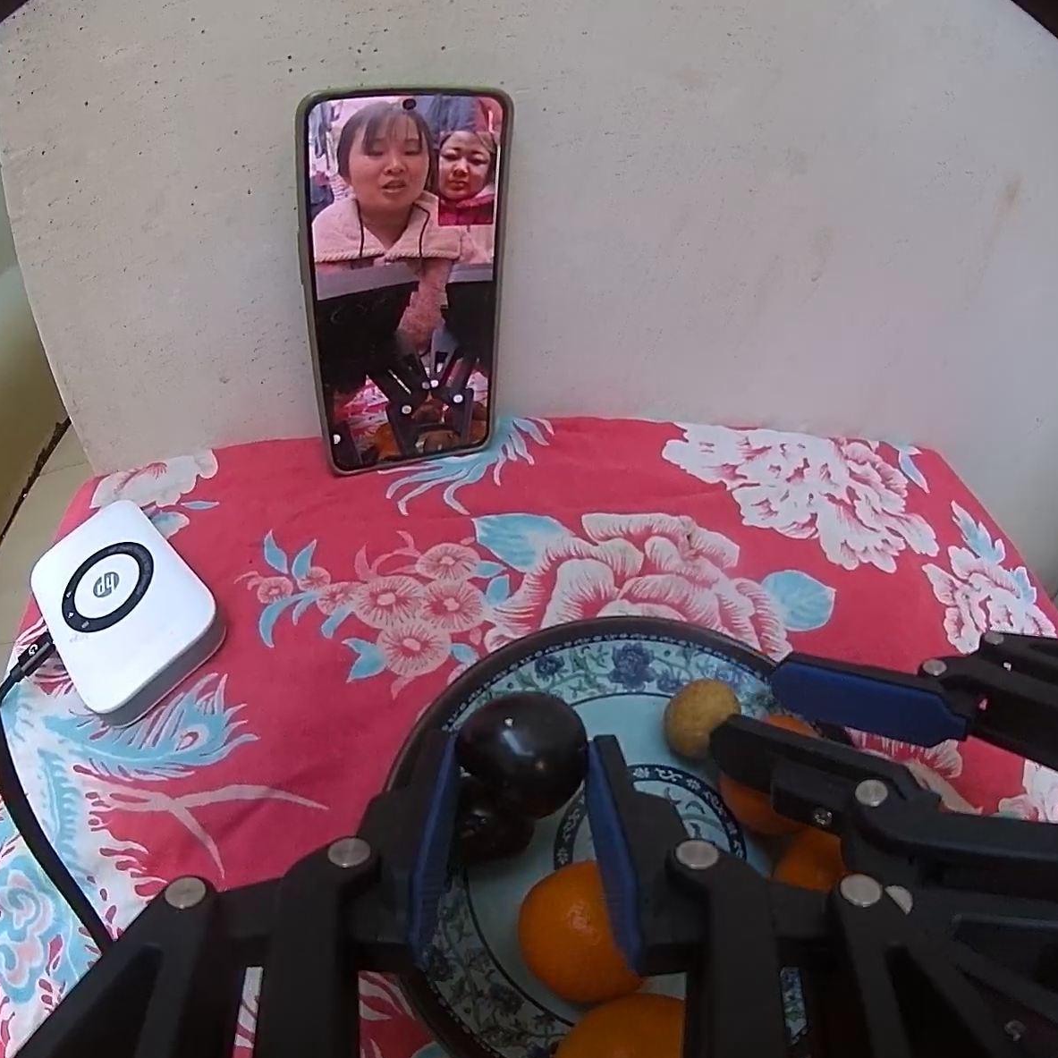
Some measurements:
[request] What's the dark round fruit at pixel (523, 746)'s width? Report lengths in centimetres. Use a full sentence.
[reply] The width of the dark round fruit at pixel (523, 746) is 2.7 centimetres.
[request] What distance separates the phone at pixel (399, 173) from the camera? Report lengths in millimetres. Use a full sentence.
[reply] The distance between the lens and the phone at pixel (399, 173) is 142 millimetres.
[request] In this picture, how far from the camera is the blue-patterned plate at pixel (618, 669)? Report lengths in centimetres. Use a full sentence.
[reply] In this image, the depth of the blue-patterned plate at pixel (618, 669) is roughly 17.2 centimetres.
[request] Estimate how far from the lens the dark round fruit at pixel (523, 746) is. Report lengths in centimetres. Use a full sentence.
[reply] In this image, the depth of the dark round fruit at pixel (523, 746) is roughly 11.0 centimetres.
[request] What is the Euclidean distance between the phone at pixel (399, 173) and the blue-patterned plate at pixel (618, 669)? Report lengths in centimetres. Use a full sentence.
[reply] The distance of the phone at pixel (399, 173) from the blue-patterned plate at pixel (618, 669) is about 18.7 centimetres.
